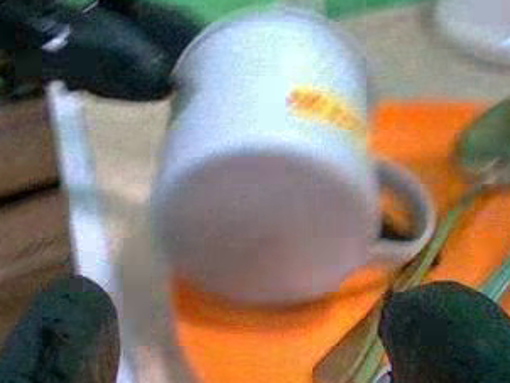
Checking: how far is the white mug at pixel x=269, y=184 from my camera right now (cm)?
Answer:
21.9 cm, roughly.
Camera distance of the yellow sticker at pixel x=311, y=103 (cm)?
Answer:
22.5 cm, roughly.
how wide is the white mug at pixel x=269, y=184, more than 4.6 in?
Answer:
No
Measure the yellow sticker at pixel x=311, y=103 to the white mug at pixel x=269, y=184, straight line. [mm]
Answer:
Estimated: 32 mm.
